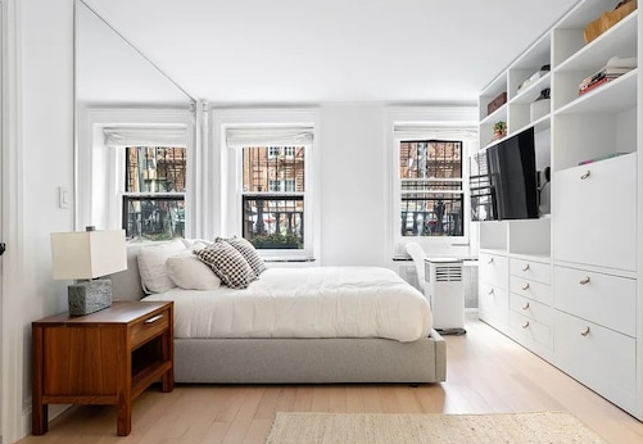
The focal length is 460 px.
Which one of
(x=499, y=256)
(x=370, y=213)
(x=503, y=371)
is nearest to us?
(x=503, y=371)

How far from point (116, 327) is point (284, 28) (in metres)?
2.36

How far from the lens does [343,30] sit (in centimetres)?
341

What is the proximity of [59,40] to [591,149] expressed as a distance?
3552mm

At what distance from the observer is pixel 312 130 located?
5.39 meters

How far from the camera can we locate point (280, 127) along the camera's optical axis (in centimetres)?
541

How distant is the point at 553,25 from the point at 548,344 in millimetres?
2337

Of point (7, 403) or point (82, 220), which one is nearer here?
point (7, 403)

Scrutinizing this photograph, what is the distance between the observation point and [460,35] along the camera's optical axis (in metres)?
3.57

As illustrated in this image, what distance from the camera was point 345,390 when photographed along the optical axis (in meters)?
2.83

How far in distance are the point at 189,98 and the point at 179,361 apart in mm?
2956

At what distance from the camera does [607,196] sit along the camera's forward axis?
2.70 meters

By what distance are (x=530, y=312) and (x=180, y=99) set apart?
12.2 feet

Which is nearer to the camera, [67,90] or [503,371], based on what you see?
[67,90]

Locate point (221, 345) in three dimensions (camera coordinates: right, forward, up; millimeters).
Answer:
(-633, 2875, -785)

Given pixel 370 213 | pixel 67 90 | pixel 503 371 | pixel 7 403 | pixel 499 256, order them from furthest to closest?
pixel 370 213 > pixel 499 256 > pixel 503 371 > pixel 67 90 > pixel 7 403

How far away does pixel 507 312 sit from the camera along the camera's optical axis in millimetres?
4186

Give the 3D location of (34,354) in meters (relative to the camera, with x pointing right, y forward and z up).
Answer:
(-1.40, 2.20, -0.65)

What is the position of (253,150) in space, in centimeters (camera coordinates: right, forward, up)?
(-81, 552, 85)

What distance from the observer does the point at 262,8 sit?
3067mm

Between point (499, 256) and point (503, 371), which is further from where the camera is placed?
point (499, 256)

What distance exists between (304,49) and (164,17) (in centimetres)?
109

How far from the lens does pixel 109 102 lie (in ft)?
10.4
